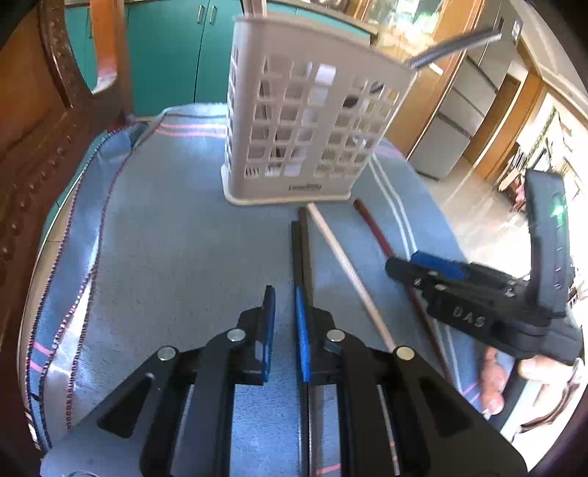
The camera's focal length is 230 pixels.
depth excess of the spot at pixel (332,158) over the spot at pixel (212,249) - 0.9 inches
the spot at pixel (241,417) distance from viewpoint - 3.7 inches
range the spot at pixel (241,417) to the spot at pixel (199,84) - 50.1 inches
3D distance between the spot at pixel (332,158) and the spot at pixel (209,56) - 43.2 inches
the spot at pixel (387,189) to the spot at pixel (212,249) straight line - 8.3 inches
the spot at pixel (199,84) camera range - 35.8 inches
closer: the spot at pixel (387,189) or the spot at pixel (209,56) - the spot at pixel (387,189)
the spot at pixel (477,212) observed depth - 60.8 inches
